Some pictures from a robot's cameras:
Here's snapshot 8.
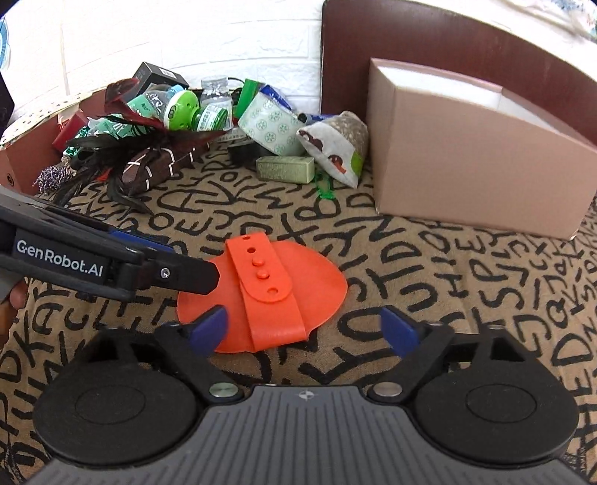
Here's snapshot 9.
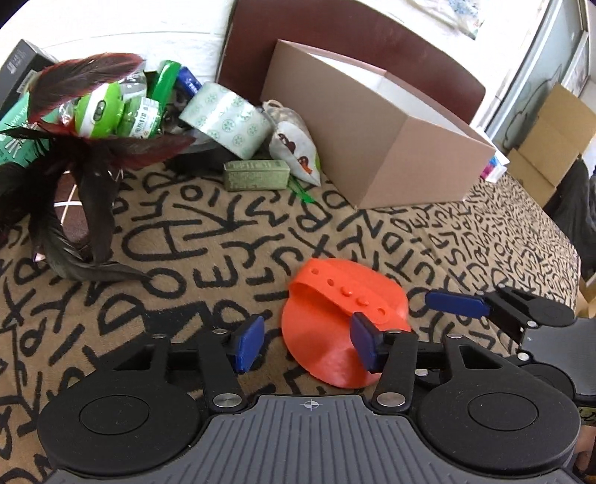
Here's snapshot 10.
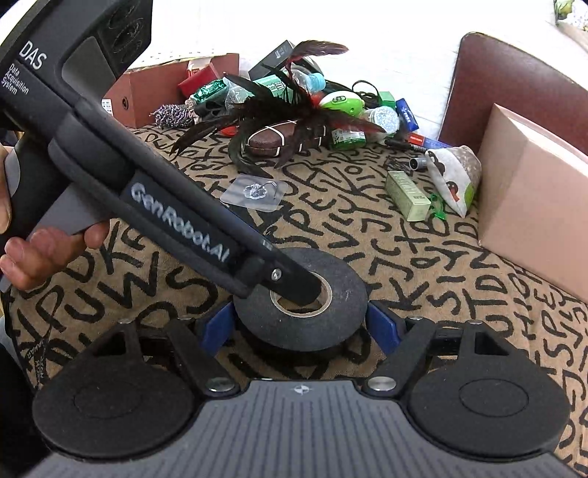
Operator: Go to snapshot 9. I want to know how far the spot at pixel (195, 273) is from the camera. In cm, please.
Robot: 17.8 cm
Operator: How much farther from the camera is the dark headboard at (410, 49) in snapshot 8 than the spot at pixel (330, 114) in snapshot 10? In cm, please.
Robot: 5.3 cm
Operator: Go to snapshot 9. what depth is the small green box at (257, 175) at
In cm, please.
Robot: 24.9 cm
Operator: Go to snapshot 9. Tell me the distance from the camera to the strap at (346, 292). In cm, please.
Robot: 18.8 cm
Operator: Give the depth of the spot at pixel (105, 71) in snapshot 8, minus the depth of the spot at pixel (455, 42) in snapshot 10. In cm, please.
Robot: 7.6 cm
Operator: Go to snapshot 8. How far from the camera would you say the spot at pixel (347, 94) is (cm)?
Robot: 44.0 cm
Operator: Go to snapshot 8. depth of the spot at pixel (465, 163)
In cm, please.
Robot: 19.9 cm
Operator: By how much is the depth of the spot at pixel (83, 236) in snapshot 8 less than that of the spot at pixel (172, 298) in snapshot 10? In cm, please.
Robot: 8.5 cm
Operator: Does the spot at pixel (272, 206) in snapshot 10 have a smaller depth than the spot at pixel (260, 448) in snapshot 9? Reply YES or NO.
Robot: NO
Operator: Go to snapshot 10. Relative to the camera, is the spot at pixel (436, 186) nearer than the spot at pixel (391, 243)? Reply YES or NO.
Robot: NO
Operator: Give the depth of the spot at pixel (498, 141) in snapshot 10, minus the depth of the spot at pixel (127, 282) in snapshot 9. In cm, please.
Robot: 10.1 cm
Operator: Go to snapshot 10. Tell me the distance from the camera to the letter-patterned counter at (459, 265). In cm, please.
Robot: 20.8 cm
